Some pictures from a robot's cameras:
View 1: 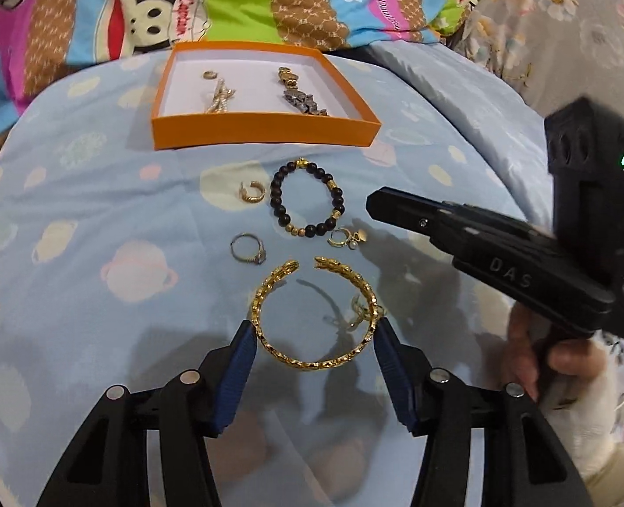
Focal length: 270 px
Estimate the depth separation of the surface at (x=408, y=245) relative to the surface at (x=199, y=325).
7.2 centimeters

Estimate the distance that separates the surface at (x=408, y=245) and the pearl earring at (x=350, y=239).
5.3 centimeters

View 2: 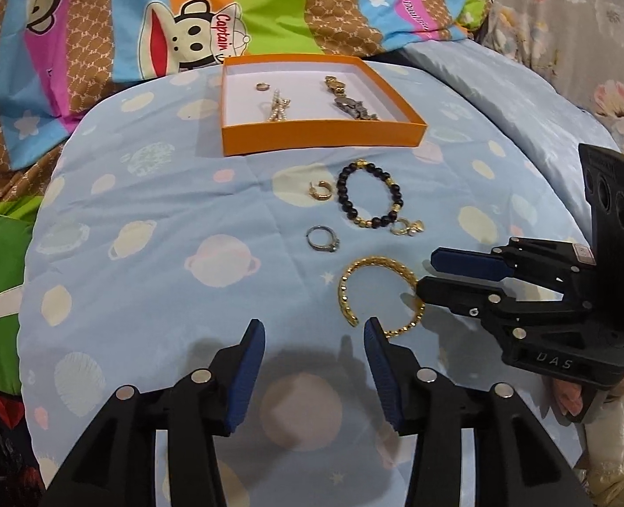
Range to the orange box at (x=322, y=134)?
22.9 centimeters

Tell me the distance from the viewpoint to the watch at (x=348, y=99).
28.0 centimeters

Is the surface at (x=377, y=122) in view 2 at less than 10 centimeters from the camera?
no

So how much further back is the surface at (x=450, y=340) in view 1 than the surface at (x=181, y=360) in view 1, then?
5.2 centimeters

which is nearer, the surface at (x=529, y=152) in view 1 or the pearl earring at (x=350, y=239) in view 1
the pearl earring at (x=350, y=239) in view 1

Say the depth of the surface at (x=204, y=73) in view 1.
25.1 centimeters

